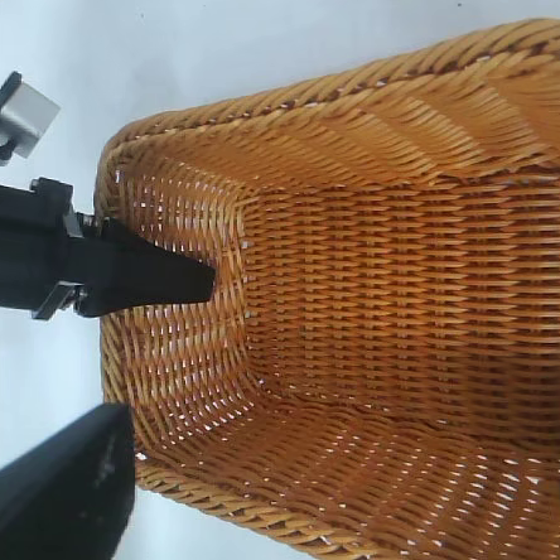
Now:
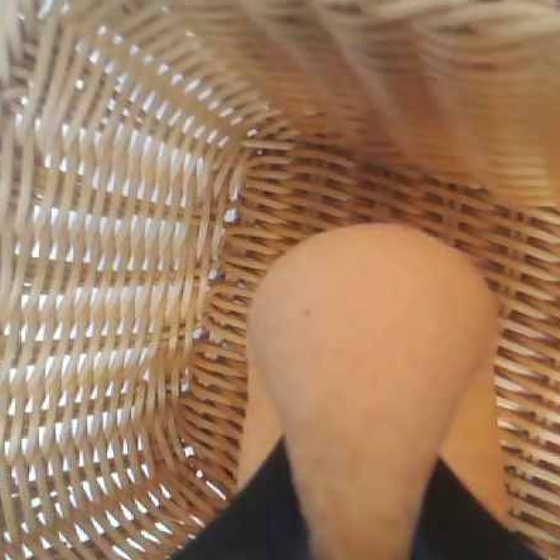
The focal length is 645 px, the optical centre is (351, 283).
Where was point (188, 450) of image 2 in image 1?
[260, 381]
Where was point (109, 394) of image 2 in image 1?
[208, 358]
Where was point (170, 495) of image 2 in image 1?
[254, 404]
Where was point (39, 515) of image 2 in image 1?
[185, 422]
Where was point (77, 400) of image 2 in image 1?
[191, 363]
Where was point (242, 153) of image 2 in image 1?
[238, 209]
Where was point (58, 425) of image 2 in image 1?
[185, 377]
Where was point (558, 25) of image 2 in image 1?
[272, 119]
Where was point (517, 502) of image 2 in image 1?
[406, 342]
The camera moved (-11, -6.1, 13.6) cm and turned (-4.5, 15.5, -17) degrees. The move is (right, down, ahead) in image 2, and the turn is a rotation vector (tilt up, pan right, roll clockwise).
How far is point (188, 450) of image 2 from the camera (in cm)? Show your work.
In image 1: (260, 381)
Lens distortion: small
Corrected for the turn = (260, 381) rotated by (4.5, -15.5, 17) degrees = (54, 276)
Parallax in y = 276 - 450 = -174 px
Pixels from centre = 276 - 283 = -7 px
Depth = (focal length · move down - pixels from centre · move ahead) / parallax = (645 · (-6.1) - (-7) · 13.6) / (-174) = (-3934.5 - (-95.2)) / (-174) = -3839.3 / (-174) = 22.1 cm
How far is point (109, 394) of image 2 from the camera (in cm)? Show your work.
In image 1: (208, 358)
Lens distortion: small
Corrected for the turn = (208, 358) rotated by (4.5, -15.5, 17) degrees = (1, 235)
Parallax in y = 235 - 394 = -159 px
Pixels from centre = 235 - 283 = -48 px
Depth = (focal length · move down - pixels from centre · move ahead) / parallax = (645 · (-6.1) - (-48) · 13.6) / (-159) = (-3934.5 - (-652.8)) / (-159) = -3281.7 / (-159) = 20.6 cm
